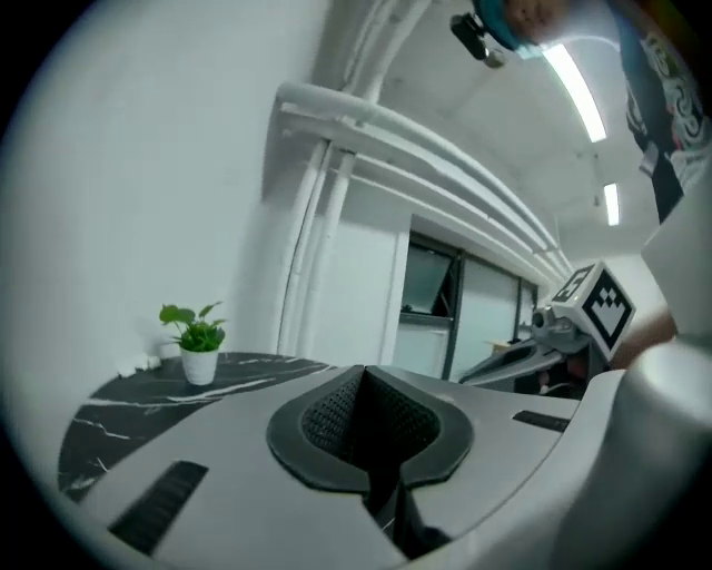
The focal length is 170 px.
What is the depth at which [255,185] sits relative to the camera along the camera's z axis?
2.628 ft

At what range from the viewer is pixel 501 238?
5.234 ft

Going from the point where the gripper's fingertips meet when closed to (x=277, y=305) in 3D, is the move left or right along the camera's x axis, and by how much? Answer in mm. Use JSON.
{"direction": "left", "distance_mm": 426}

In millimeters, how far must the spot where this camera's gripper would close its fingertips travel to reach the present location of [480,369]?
145

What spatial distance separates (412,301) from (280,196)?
156.2 centimetres

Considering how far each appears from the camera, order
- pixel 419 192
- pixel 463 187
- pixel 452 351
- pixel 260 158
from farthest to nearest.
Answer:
1. pixel 452 351
2. pixel 419 192
3. pixel 463 187
4. pixel 260 158

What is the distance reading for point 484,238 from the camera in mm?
1595

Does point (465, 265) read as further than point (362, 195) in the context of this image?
Yes

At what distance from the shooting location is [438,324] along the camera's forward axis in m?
1.71

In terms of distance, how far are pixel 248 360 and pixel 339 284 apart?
700 millimetres

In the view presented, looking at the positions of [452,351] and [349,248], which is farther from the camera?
[452,351]

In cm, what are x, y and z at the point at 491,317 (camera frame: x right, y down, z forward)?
(178.6, 45.1, 192.1)

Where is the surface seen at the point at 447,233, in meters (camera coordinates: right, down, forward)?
(0.871, -0.508, 1.511)

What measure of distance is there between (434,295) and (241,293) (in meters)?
1.85

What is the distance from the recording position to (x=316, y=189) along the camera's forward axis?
2.921ft

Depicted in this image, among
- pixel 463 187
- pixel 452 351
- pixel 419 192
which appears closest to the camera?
pixel 463 187

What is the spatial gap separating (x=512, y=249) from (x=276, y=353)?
278.2 cm

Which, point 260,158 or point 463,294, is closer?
point 260,158

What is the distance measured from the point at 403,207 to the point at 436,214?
35.5 centimetres

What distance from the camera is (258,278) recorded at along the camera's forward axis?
36.90 inches

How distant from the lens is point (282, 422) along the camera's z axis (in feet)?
0.15

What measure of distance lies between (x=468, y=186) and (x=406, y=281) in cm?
104.0

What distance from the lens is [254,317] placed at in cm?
91.2

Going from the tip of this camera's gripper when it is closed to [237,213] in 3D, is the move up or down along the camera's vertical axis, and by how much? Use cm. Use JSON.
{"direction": "up", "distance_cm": 41.7}

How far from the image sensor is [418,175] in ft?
3.41

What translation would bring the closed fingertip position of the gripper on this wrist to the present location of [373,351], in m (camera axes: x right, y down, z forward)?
(0.092, 0.429, 1.056)

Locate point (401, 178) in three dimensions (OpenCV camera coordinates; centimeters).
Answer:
(32.9, -83.7, 118.0)
